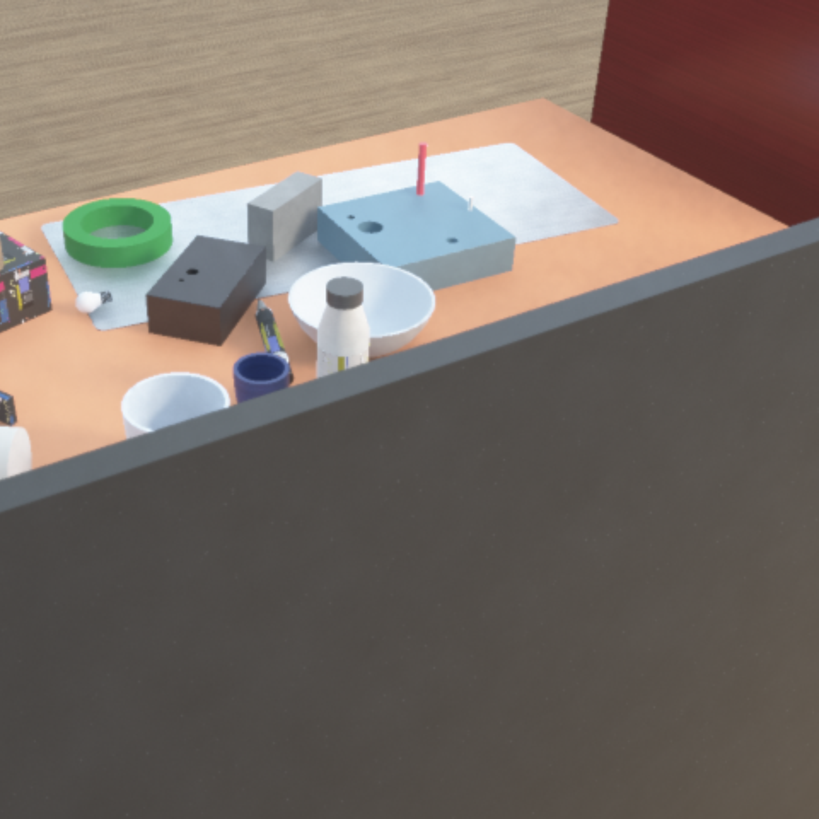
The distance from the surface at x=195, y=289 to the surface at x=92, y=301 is 106 mm.
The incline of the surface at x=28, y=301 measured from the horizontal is 90°.
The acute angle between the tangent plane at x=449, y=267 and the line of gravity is 0°.
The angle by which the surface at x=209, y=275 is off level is 0°.
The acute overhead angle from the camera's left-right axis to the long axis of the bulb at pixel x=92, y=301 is 36°.
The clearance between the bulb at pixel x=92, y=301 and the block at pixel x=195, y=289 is 51 mm.
